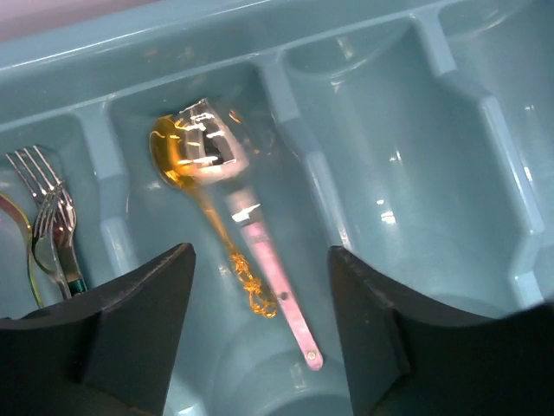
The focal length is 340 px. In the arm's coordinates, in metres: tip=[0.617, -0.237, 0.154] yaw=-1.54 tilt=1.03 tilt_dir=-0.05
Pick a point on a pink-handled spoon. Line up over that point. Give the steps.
Pink-handled spoon: pixel (260, 251)
Where the gripper would land: (247, 255)
Error right in the picture ≈ 0.009 m
Error up in the picture ≈ 0.003 m
Picture right, in the arm's axes = (cos(yaw), sin(yaw)) = (cos(-1.54), sin(-1.54)) = (0.031, -1.000)
Picture up, in the arm's axes = (-sin(yaw), cos(yaw)) = (1.000, 0.031)
Move = error right × picture right + error up × picture up = 0.009 × (0.031, -1.000) + 0.003 × (1.000, 0.031) = (0.003, -0.009) m
Target = tip + move = (0.617, -0.237) + (0.003, -0.009) = (0.620, -0.246) m
Length of the move = √(0.003² + (-0.009)²) = 0.009 m
Lined up to begin with (within 0.02 m)? 0.009 < 0.02, so yes
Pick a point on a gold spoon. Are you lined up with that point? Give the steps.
Gold spoon: pixel (177, 160)
Where the gripper would land: (247, 255)
Error right in the picture ≈ -0.051 m
Error up in the picture ≈ 0.065 m
Picture right, in the arm's axes = (cos(yaw), sin(yaw)) = (cos(-1.54), sin(-1.54)) = (0.031, -1.000)
Picture up, in the arm's axes = (-sin(yaw), cos(yaw)) = (1.000, 0.031)
Move = error right × picture right + error up × picture up = -0.051 × (0.031, -1.000) + 0.065 × (1.000, 0.031) = (0.063, 0.053) m
Target = tip + move = (0.617, -0.237) + (0.063, 0.053) = (0.680, -0.184) m
Length of the move = √(0.063² + 0.053²) = 0.082 m
Lined up (within 0.02 m)? 0.082 ≥ 0.02, so no
